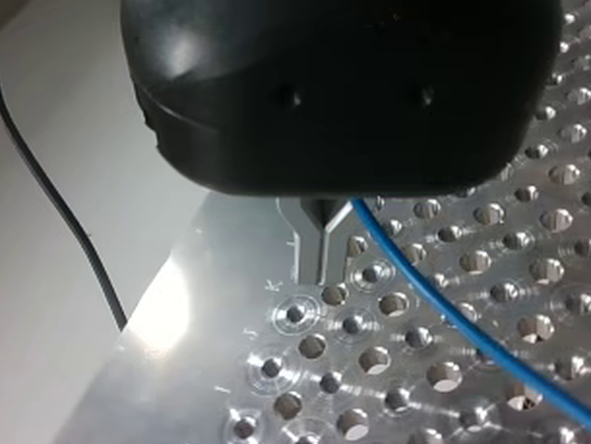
Comparing pixel (495, 239) and pixel (539, 371), the more distant object is pixel (495, 239).
The distance between the lens and pixel (586, 317) is 16.4 cm.
The distance from the camera to pixel (163, 351) comes out to 19.7 cm.
